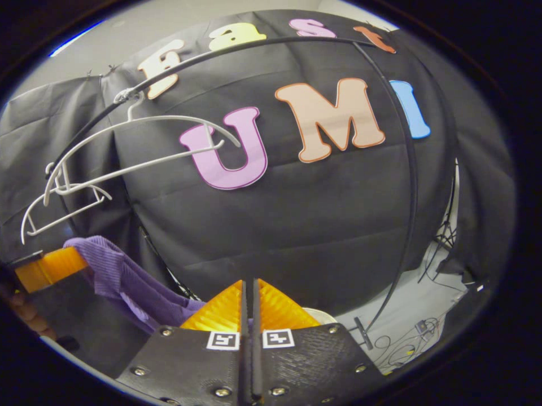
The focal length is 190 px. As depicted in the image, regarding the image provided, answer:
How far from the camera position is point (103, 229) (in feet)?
1.46

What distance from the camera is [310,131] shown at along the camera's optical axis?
52.0 cm

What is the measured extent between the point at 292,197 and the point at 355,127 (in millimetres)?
358

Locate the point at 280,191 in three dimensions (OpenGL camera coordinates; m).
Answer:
(0.034, 0.044, -0.612)

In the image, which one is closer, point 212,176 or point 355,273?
point 212,176

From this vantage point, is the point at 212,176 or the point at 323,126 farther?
the point at 212,176

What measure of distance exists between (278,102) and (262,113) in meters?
0.07

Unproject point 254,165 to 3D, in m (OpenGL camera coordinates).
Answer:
(-0.053, 0.141, -0.583)

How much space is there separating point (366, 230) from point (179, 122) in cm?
85.1

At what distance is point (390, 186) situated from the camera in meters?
0.58

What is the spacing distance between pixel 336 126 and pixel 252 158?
307 mm

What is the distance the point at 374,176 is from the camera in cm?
57.6

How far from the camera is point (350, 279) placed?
0.75m

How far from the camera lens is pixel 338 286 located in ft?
2.52

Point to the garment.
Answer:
[127,276]

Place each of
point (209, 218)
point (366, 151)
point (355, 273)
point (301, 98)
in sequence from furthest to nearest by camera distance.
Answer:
point (355, 273) > point (209, 218) > point (366, 151) > point (301, 98)

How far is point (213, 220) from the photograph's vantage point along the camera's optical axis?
65.0 cm

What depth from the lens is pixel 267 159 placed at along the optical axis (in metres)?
0.57
